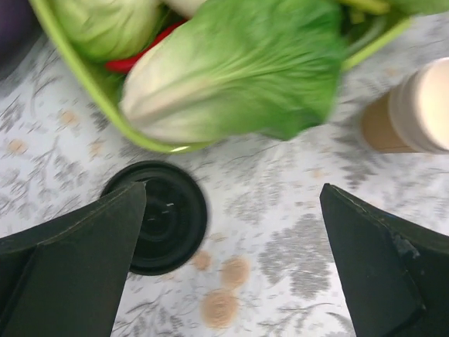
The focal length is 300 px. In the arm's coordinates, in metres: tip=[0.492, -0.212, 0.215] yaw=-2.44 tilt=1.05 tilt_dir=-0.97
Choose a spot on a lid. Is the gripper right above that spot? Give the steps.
Lid: at (174, 226)
Spot straight below the gripper: (203, 198)
Offset right in the picture ≈ -0.029 m
Offset up in the picture ≈ -0.024 m
Picture right, in the arm's axes = (cos(yaw), sin(yaw)) = (cos(-2.44), sin(-2.44)) = (-0.764, -0.645)
Picture up, in the arm's axes = (-sin(yaw), cos(yaw)) = (0.645, -0.764)
Move = offset right × picture right + offset up × picture up = -0.029 × (-0.764, -0.645) + (-0.024) × (0.645, -0.764) = (0.007, 0.037) m
Target = tip + move = (0.492, -0.212) + (0.007, 0.037) = (0.499, -0.175) m
Distance to move = √(0.007² + 0.037²) = 0.038 m
Lined up (within 0.02 m)? 0.038 ≥ 0.02, so no
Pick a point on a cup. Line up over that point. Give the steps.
Cup: at (435, 113)
Spot straight below the gripper: (203, 198)
Offset right in the picture ≈ 0.192 m
Offset up in the picture ≈ 0.074 m
Picture right, in the arm's axes = (cos(yaw), sin(yaw)) = (cos(-2.44), sin(-2.44)) = (-0.764, -0.645)
Picture up, in the arm's axes = (-sin(yaw), cos(yaw)) = (0.645, -0.764)
Move = offset right × picture right + offset up × picture up = 0.192 × (-0.764, -0.645) + 0.074 × (0.645, -0.764) = (-0.099, -0.180) m
Target = tip + move = (0.492, -0.212) + (-0.099, -0.180) = (0.393, -0.392) m
Distance to move = √((-0.099)² + (-0.180)²) = 0.205 m
Lined up before moving (within 0.02 m)? 0.205 ≥ 0.02, so no
